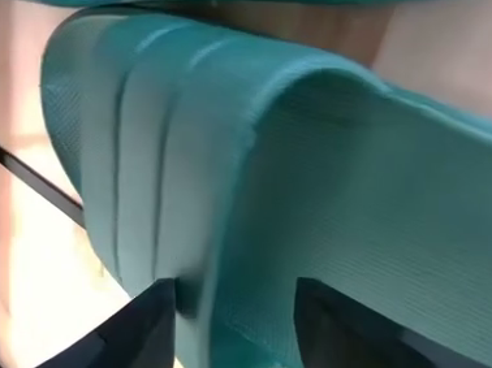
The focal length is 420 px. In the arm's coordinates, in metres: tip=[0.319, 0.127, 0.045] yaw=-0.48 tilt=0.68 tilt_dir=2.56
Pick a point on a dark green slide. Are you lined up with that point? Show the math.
Dark green slide: pixel (267, 169)
Spot straight below the gripper: (289, 265)
Error right in the image ≈ -0.009 m
Error up in the image ≈ 0.029 m
Image right, in the arm's axes = (cos(yaw), sin(yaw)) = (cos(-0.48), sin(-0.48)) = (0.887, -0.462)
Image up, in the arm's axes = (-sin(yaw), cos(yaw)) = (0.462, 0.887)
Move = error right × image right + error up × image up = -0.009 × (0.887, -0.462) + 0.029 × (0.462, 0.887) = (0.005, 0.030) m
New position = tip + move = (0.319, 0.127) + (0.005, 0.030) = (0.324, 0.157) m
Length of the move = √(0.005² + 0.030²) = 0.030 m
Lined up (within 0.02 m)? 0.030 ≥ 0.02, so no
